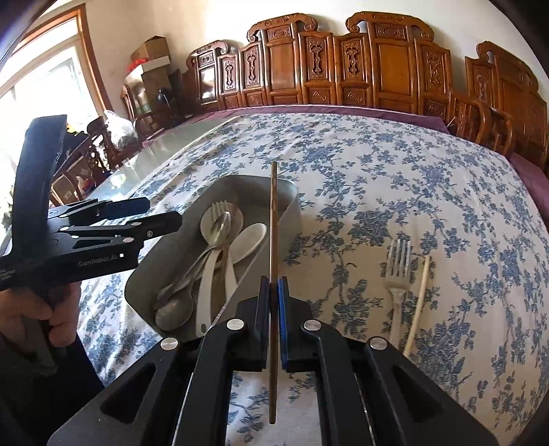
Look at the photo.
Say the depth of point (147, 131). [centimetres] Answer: 142.3
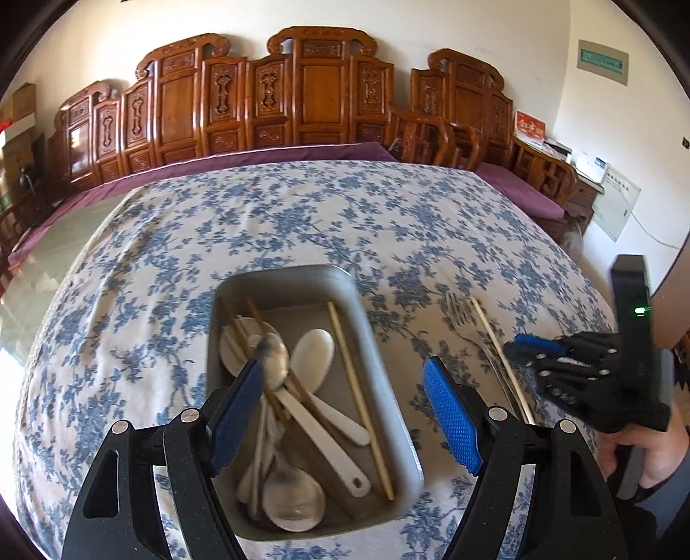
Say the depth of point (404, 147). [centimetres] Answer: 97.1
